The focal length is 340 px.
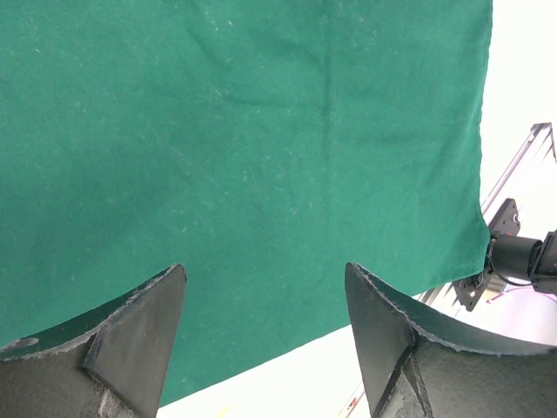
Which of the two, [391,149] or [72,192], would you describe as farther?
[391,149]

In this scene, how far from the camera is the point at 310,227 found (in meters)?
0.316

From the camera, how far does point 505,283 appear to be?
54.9cm

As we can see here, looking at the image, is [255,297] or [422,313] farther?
[255,297]

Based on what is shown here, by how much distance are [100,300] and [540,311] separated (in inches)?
33.86

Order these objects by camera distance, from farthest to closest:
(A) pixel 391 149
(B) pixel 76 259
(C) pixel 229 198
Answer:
(A) pixel 391 149 > (C) pixel 229 198 > (B) pixel 76 259

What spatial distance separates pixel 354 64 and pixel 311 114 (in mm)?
75

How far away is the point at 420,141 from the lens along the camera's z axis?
400 millimetres

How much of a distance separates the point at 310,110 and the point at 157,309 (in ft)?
0.766

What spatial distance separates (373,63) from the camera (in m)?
0.340

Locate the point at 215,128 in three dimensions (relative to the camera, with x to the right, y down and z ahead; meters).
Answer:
(-0.051, -0.062, 0.251)

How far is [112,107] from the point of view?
210 millimetres

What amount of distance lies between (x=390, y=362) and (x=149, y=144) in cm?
19.8

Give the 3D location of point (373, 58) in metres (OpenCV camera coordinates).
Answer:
(0.090, -0.154, 0.339)

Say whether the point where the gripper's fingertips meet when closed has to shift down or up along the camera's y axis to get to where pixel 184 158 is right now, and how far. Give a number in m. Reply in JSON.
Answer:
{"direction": "up", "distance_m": 0.062}

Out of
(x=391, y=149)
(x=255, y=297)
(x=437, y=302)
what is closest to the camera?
(x=255, y=297)

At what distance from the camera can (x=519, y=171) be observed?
585 mm

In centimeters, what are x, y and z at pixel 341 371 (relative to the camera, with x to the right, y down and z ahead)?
(6.3, 17.4, 36.8)

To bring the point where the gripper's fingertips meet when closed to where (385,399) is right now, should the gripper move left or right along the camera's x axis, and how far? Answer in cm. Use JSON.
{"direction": "right", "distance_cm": 3.7}

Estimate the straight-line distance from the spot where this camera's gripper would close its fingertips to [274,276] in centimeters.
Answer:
15.3

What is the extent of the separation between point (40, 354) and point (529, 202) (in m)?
0.763

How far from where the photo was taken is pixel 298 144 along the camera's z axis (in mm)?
297

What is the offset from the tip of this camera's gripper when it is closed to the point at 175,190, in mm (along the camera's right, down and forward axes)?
(-69, -40, 91)

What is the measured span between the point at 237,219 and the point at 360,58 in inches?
7.89

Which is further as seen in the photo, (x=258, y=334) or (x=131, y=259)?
(x=258, y=334)

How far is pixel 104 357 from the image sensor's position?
7.8 centimetres

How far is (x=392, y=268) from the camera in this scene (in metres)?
0.396
